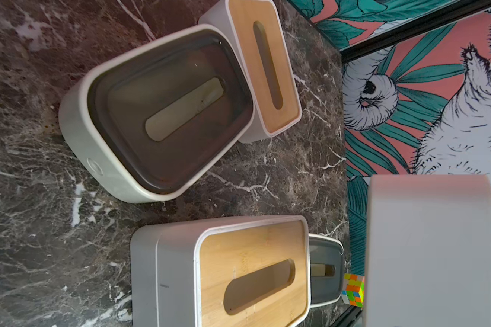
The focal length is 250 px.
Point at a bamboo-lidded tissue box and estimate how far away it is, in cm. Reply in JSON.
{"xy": [223, 288], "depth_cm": 21.8}
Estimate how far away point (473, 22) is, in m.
0.619
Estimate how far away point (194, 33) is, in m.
0.262
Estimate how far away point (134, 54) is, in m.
0.215
